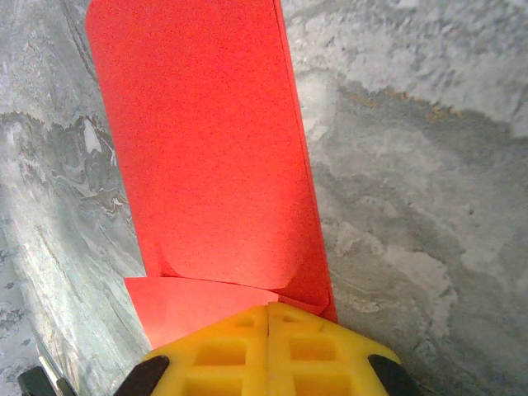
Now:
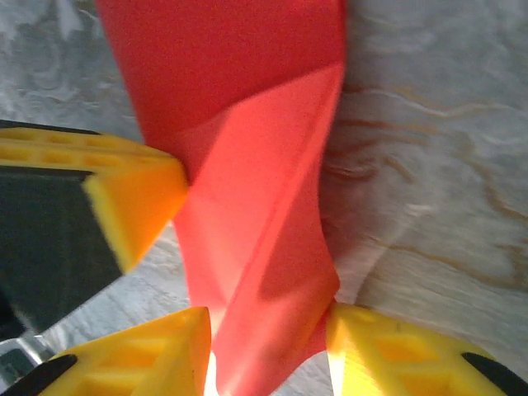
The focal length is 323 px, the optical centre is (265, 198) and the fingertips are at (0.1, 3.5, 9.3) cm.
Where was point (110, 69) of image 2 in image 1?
[123, 194]
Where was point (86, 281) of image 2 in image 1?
out of view
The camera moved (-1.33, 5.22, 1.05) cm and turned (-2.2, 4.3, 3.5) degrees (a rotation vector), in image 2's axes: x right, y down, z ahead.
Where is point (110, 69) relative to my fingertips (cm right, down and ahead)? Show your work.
Same point in image 1: (123, 194)
Lens distortion: small
Corrected for the turn = (123, 194) rotated by (2.2, -4.3, -3.5) degrees = (93, 191)
Shift in y = 191 - 69 = 122 px
Pixels from centre = 191 - 198 = -7 px
Depth = (focal length × move down - pixels from centre × move ahead) / shift = (323 × 5.22 - (-7) × 1.05) / 122 = (1686.06 - (-7.35)) / 122 = 1693.41 / 122 = 13.9 cm
Right of the camera = (x - centre x) × depth / focal length = (110 - 265) × 13.9 / 323 = -6.7 cm
Down from the camera = (y - centre y) × depth / focal length = (69 - 198) × 13.9 / 323 = -5.6 cm
Offset = (right, down, depth) - fingertips = (-6.7, -5.6, 13.9) - (0.1, 3.5, 9.3) = (-6.8, -9.1, 4.6) cm
Between the fingers? no
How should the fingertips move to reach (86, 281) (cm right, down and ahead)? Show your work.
Same point in image 1: out of view, so can't triangulate
Estimated depth ≈ 10.0 cm
Right of the camera = (x - centre x) × depth / focal length = (86 - 265) × 10.0 / 323 = -5.5 cm
Down from the camera = (y - centre y) × depth / focal length = (281 - 198) × 10.0 / 323 = 2.6 cm
Offset = (right, down, depth) - fingertips = (-5.5, 2.6, 10.0) - (0.1, 3.5, 9.3) = (-5.6, -0.9, 0.7) cm
Between the fingers? no
